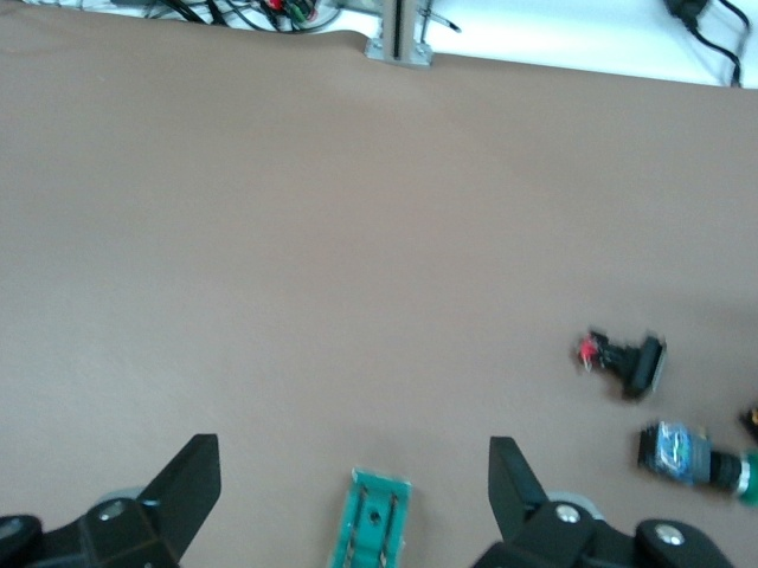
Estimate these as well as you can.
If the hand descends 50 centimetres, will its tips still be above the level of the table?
no
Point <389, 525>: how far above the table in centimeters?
It's 4.4 centimetres up.
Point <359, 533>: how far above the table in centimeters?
Its height is 4.7 centimetres.
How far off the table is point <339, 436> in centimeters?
Its height is 0.0 centimetres.
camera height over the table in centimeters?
The camera is at 38.9 centimetres.
